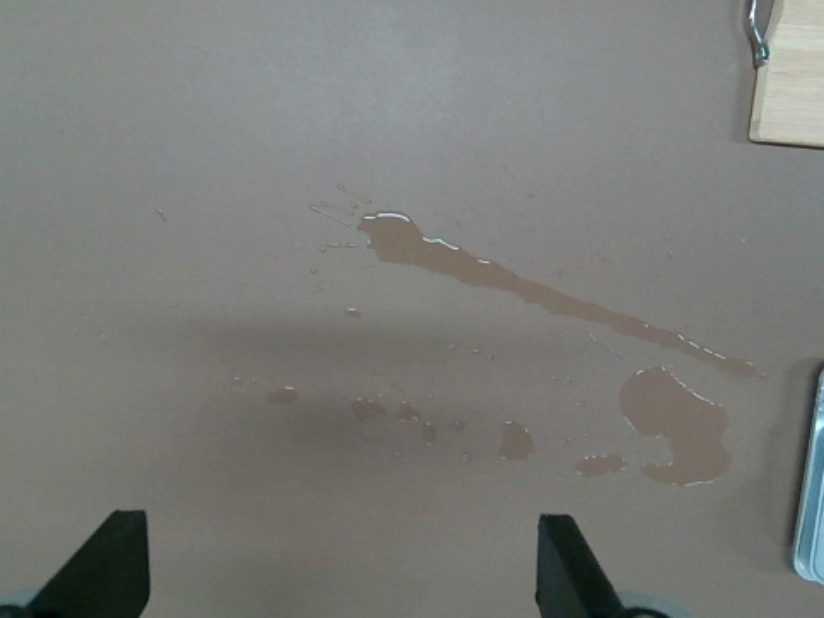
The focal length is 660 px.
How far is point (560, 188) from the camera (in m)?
0.55
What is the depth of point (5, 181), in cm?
54.9
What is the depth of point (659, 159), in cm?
55.0
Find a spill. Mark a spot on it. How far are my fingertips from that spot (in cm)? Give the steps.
Where the fingertips would meet: at (345, 529), depth: about 16.4 cm
Spill: at (661, 407), depth: about 58.1 cm
Forward = object depth - fingertip depth = 58.1 - 16.4 = 41.7 cm
Right of the fingertips: about 25.1 cm
Down from the fingertips: about 5.1 cm
Distance = sqrt(forward^2 + right^2 + down^2) = sqrt(41.7^2 + 25.1^2 + 5.1^2) = 48.9 cm
